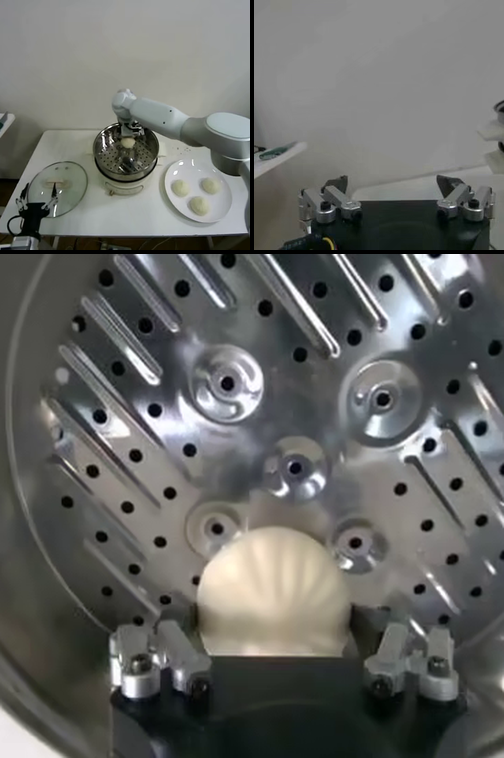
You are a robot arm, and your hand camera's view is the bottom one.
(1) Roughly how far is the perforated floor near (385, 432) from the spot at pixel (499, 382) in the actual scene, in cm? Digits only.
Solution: 5.4
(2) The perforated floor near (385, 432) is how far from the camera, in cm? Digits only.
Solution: 21.2
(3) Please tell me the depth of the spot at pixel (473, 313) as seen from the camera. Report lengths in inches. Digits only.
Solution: 7.6
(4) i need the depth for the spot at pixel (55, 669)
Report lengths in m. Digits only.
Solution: 0.212
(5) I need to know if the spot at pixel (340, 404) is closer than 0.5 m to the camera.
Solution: Yes.
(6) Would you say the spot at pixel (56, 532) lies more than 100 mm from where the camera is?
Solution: Yes.
